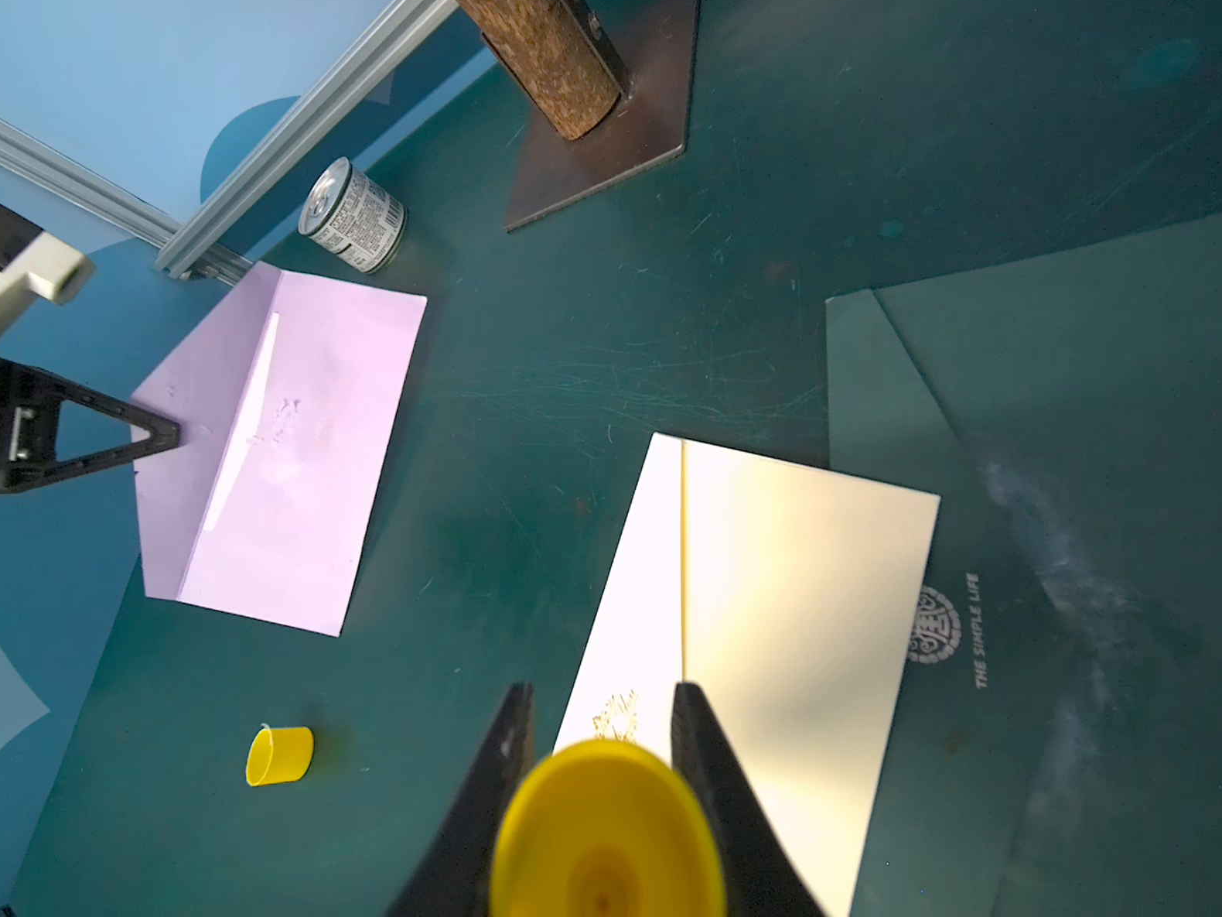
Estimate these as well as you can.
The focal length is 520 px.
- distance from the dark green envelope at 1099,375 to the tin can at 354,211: 0.497 m
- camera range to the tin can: 0.460 m
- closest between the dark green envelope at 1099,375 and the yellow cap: the dark green envelope
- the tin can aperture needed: 0.091 m
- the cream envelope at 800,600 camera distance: 0.182 m
